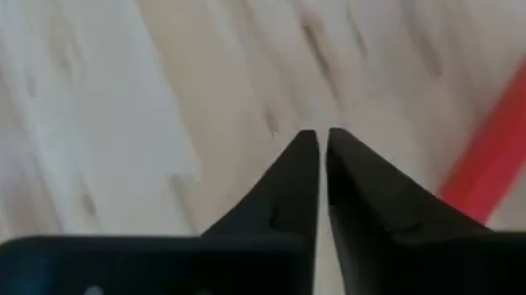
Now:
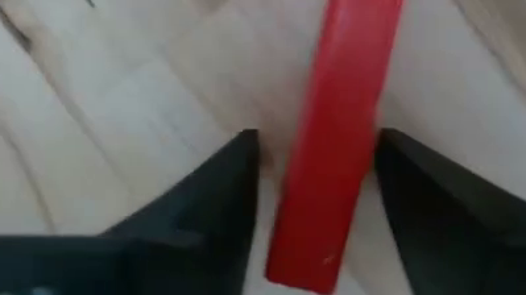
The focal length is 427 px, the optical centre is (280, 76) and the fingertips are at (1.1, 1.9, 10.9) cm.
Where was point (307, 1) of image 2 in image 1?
[488, 82]
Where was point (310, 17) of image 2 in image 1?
[488, 97]
